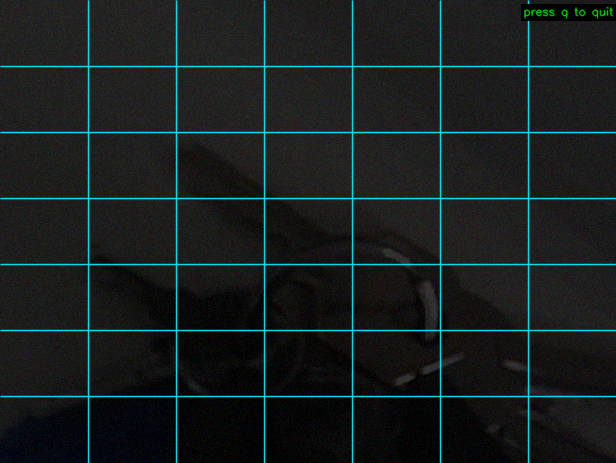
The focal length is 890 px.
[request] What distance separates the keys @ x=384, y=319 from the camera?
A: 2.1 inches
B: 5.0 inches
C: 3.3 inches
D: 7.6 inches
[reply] B
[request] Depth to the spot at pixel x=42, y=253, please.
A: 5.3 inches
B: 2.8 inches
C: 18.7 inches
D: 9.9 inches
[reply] A
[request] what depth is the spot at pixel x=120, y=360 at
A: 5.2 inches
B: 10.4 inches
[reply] A
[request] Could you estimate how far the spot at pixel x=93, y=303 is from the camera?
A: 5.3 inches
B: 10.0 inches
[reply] A
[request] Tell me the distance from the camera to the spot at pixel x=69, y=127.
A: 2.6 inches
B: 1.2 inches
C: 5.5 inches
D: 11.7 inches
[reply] C
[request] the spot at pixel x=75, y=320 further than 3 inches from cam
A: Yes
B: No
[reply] A
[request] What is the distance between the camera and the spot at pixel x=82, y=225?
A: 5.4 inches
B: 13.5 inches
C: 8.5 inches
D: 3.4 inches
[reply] A
